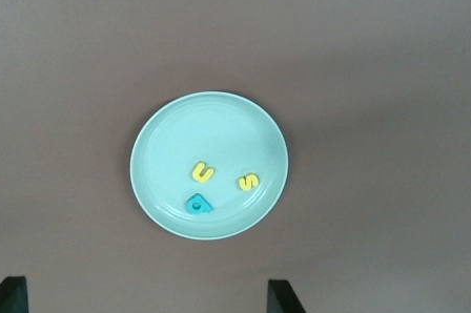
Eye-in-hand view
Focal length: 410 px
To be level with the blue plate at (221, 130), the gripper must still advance 36 centimeters.
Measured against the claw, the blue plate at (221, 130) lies right.
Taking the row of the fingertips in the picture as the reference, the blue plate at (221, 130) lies above it.
